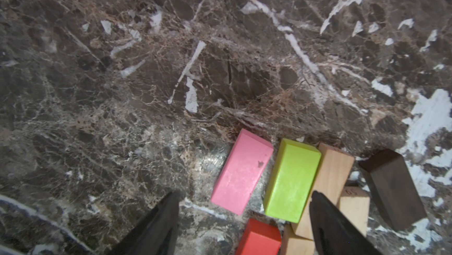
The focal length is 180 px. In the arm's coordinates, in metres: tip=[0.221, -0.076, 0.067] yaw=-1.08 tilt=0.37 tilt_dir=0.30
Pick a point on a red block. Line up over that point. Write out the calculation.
Red block: at (257, 242)
Going straight down, the gripper lands at: (241, 164)
Error right in the image ≈ 0.013 m
Error up in the image ≈ -0.066 m
Image right, in the arm's axes = (cos(yaw), sin(yaw)) = (cos(-1.08), sin(-1.08)) = (0.471, -0.882)
Image up, in the arm's axes = (-sin(yaw), cos(yaw)) = (0.882, 0.471)
Move = error right × image right + error up × image up = 0.013 × (0.471, -0.882) + (-0.066) × (0.882, 0.471) = (-0.052, -0.043) m
Goal = tip + move = (0.221, -0.076) + (-0.052, -0.043) = (0.169, -0.119) m
Length of the move = √((-0.052)² + (-0.043)²) = 0.067 m
Lined up already (within 0.02 m)? 0.067 ≥ 0.02, so no
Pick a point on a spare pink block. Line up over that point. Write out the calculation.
Spare pink block: at (241, 171)
Going straight down, the gripper lands at: (241, 164)
Error right in the image ≈ -0.001 m
Error up in the image ≈ -0.005 m
Image right, in the arm's axes = (cos(yaw), sin(yaw)) = (cos(-1.08), sin(-1.08)) = (0.471, -0.882)
Image up, in the arm's axes = (-sin(yaw), cos(yaw)) = (0.882, 0.471)
Move = error right × image right + error up × image up = -0.001 × (0.471, -0.882) + (-0.005) × (0.882, 0.471) = (-0.005, -0.001) m
Goal = tip + move = (0.221, -0.076) + (-0.005, -0.001) = (0.216, -0.077) m
Length of the move = √((-0.005)² + (-0.001)²) = 0.005 m
Lined up already (within 0.02 m)? 0.005 < 0.02, so yes
